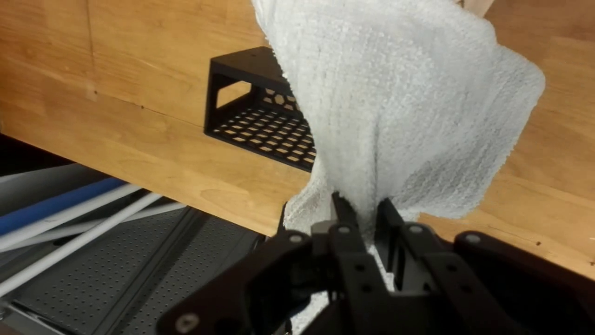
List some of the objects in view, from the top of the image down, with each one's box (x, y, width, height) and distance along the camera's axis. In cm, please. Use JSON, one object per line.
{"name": "black perforated holder", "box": [205, 47, 111, 125], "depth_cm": 40.0}
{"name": "black perforated metal panel", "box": [261, 89, 42, 30], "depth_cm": 42.9}
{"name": "black perforated metal panel", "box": [212, 108, 104, 63], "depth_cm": 37.5}
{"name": "blue tube", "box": [0, 178, 126, 57], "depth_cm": 90.3}
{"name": "white tube", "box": [0, 184, 140, 65], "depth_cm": 83.7}
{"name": "white tube", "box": [0, 202, 185, 51], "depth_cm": 98.2}
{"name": "black perforated metal panel", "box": [14, 209, 170, 126], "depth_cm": 97.0}
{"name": "black perforated metal panel", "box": [115, 217, 143, 118], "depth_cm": 133.1}

